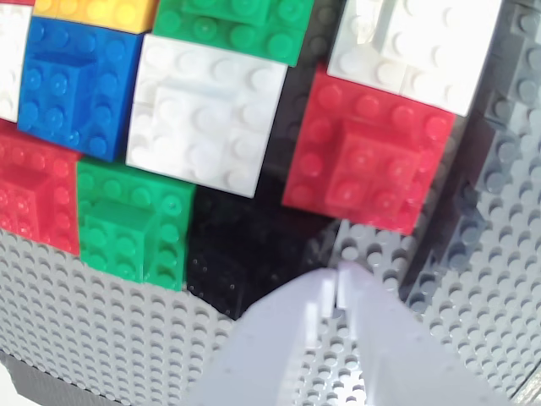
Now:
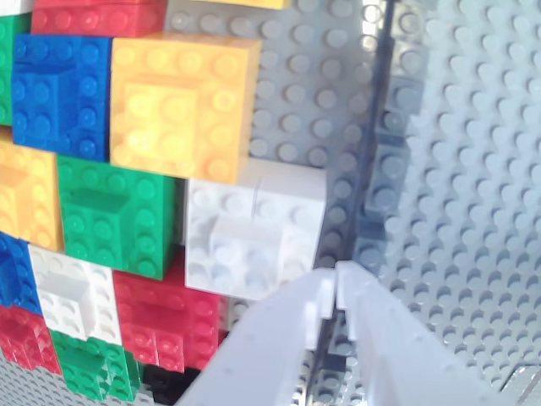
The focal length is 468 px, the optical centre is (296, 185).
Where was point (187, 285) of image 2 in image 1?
[332, 72]
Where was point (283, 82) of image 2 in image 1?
out of view
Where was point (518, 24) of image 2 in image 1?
out of view
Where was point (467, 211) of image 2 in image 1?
out of view
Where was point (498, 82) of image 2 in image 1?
out of view
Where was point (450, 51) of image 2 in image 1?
out of view
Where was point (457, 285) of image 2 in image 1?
out of view
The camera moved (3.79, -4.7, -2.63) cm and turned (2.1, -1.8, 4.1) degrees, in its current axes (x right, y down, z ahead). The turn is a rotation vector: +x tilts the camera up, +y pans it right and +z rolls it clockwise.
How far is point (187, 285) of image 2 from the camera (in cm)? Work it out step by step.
In image 1: (332, 72)
Lens distortion: too large to triangulate
Depth ≈ 11.9 cm
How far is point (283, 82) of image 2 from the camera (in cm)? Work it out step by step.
In image 1: out of view, so can't triangulate
Depth ≈ 11.6 cm
